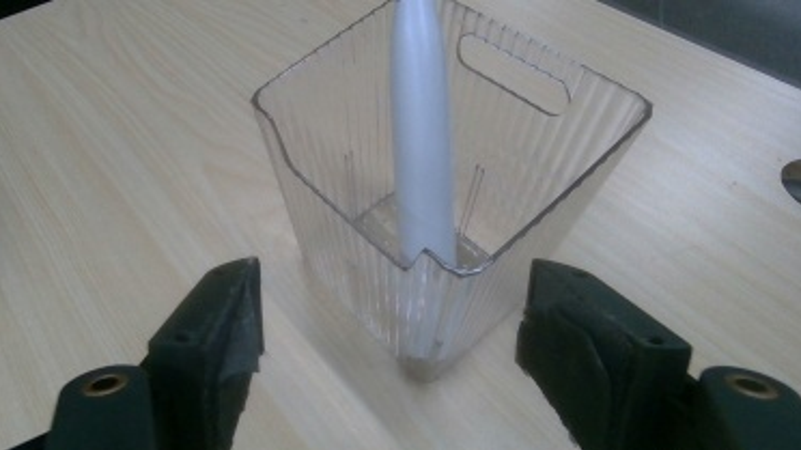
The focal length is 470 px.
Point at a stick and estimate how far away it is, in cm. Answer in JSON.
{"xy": [427, 141], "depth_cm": 17.8}
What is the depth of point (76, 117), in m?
0.339
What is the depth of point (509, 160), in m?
0.209
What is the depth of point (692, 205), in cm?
27.6
